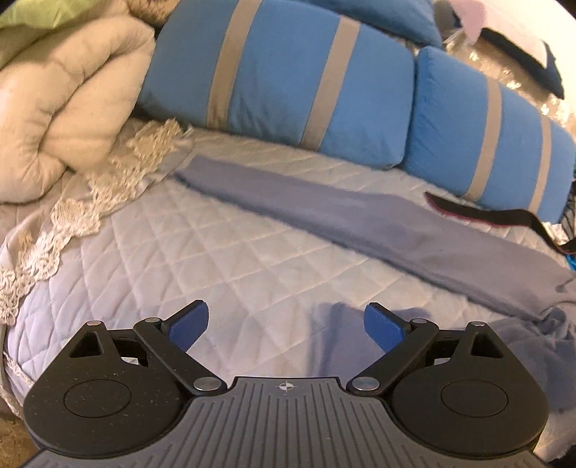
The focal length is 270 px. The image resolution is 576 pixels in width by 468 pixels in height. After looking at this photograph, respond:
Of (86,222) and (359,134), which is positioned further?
(359,134)

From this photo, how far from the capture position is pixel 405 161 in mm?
531

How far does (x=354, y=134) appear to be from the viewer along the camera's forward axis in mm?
489

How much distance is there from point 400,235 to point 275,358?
0.232 m

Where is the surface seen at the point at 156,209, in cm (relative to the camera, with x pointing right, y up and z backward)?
(-16.6, 4.2, -31.3)

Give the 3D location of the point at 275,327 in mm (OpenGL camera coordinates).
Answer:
(-9, -72, -222)

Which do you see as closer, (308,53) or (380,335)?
(380,335)

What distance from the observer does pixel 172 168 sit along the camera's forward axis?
1.286ft

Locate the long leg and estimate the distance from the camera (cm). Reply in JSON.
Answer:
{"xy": [360, 219], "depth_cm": 35.1}

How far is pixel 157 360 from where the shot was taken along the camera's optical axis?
0.068 metres

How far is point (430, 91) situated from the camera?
44.6 cm

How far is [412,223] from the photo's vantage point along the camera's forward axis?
365 millimetres

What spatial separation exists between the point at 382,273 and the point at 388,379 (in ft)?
0.818

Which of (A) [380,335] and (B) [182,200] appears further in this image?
(B) [182,200]

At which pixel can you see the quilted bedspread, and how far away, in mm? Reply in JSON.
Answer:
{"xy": [172, 245], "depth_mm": 273}

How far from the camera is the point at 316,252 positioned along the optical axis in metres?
0.306

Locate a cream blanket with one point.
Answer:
(61, 107)

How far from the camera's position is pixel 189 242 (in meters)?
0.283

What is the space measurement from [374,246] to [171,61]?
50.7cm

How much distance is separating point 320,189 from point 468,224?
0.322 m
